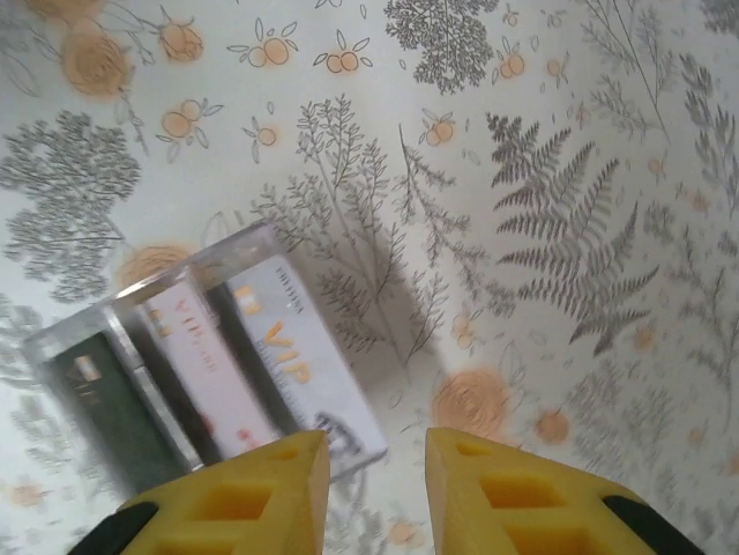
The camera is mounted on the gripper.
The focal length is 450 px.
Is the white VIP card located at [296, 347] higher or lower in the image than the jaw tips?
higher

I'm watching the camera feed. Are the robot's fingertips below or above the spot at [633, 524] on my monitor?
above

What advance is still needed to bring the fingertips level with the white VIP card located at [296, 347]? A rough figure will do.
3in

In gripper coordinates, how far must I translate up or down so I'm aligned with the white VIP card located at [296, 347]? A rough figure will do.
1in down

